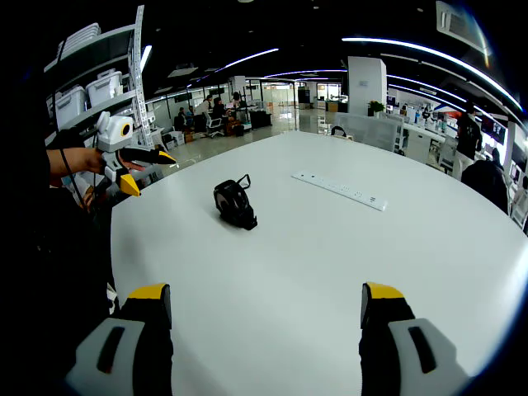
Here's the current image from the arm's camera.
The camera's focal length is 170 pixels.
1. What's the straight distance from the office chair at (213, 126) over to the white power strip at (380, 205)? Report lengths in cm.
477.7
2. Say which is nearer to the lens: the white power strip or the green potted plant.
white power strip
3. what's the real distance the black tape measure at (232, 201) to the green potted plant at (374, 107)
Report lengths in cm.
352.3
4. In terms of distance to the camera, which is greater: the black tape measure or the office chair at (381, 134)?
office chair
